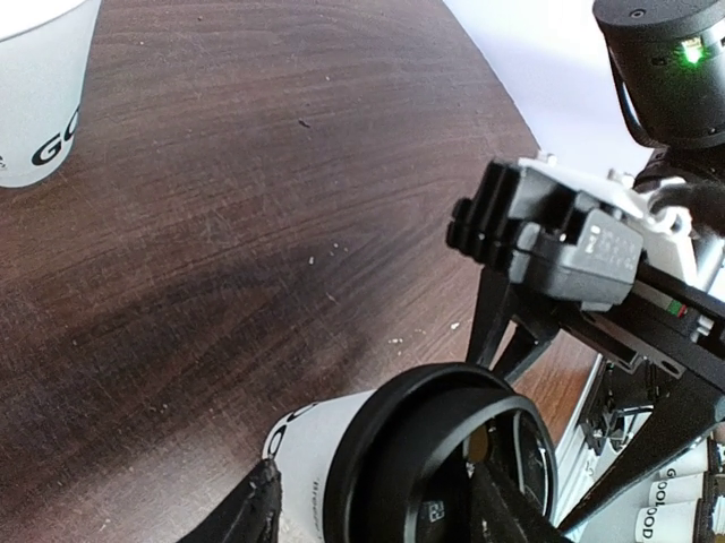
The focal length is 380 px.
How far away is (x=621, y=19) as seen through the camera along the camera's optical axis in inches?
3.60

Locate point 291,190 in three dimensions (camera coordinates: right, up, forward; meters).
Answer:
(-0.050, 0.058, 0.231)

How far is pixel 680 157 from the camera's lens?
123 mm

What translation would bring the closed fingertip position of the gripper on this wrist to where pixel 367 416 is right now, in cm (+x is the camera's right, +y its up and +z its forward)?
(-0.2, 1.8, 0.1)

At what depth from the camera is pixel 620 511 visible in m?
0.401

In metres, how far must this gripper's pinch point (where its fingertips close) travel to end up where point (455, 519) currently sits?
0.024

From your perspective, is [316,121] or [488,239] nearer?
[488,239]

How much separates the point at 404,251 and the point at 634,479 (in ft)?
0.691

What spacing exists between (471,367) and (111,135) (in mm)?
214

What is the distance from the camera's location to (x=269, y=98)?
23.9 centimetres

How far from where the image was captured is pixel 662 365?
0.343 feet

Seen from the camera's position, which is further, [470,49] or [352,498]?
[470,49]

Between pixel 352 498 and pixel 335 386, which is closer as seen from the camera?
pixel 352 498

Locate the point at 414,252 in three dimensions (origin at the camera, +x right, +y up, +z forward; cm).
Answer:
(3.1, 2.2, 28.0)

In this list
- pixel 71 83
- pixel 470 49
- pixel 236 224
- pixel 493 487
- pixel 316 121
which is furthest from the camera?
pixel 470 49

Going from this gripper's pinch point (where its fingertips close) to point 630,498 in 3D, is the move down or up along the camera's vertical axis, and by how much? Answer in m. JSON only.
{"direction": "down", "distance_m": 0.281}

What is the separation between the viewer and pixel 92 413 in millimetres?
133

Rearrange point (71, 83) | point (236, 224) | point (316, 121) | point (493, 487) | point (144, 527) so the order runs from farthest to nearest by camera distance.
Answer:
point (316, 121) > point (236, 224) > point (144, 527) > point (71, 83) > point (493, 487)

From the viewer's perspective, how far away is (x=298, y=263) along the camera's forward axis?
0.721 ft

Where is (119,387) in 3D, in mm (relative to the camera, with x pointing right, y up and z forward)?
(-116, -48, 144)

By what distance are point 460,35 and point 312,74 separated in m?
0.341

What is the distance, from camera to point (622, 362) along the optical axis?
0.500ft

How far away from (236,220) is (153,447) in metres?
0.128

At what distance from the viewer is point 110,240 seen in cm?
15.8

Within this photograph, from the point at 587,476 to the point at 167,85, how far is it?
535 millimetres

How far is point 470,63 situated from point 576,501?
0.566 metres

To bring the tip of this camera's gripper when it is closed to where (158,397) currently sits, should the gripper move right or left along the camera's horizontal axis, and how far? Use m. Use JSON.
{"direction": "left", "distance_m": 0.101}
